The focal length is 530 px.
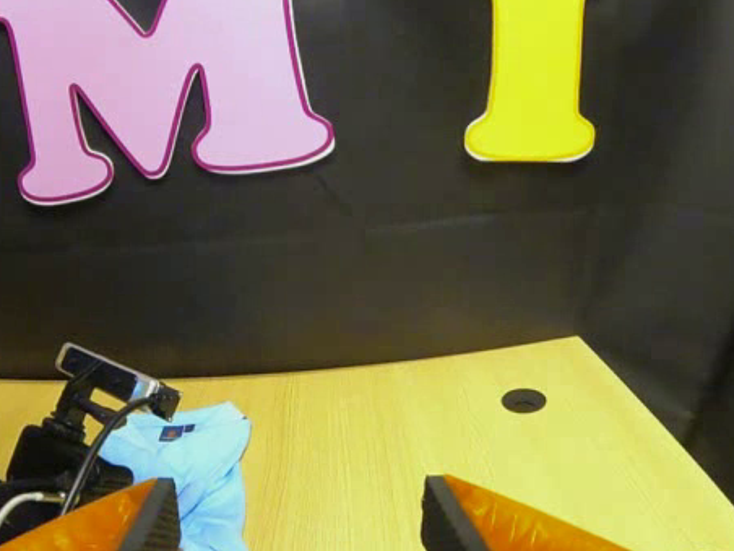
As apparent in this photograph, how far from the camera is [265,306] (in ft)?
2.122

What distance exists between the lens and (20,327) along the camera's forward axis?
62.0cm

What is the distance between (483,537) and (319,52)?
1.673ft

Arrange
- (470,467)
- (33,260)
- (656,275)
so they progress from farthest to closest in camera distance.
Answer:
(656,275), (33,260), (470,467)

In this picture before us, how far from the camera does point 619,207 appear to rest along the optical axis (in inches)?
24.45

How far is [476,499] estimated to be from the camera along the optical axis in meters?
0.133

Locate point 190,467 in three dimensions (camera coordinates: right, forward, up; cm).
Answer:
(-18.4, 50.9, -24.1)

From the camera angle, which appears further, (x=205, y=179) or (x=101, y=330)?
(x=101, y=330)

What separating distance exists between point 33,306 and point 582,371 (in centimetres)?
74.5

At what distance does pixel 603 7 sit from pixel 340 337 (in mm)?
577

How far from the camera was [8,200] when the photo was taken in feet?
1.711

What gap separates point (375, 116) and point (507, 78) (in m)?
0.156

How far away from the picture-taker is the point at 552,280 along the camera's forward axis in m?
0.671

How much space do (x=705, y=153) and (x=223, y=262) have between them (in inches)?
26.21

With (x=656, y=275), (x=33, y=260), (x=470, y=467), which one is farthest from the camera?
(x=656, y=275)

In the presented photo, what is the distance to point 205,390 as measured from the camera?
670 mm

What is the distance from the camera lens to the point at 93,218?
1.814 feet

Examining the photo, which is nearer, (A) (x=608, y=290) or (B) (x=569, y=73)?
(B) (x=569, y=73)

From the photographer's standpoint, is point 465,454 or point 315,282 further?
point 315,282

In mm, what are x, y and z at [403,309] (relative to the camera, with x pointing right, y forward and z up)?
(48, 672, -50)

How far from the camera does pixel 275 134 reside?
20.91 inches

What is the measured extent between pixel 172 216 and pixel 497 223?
1.271 ft

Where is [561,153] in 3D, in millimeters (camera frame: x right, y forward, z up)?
(236, 575, 160)
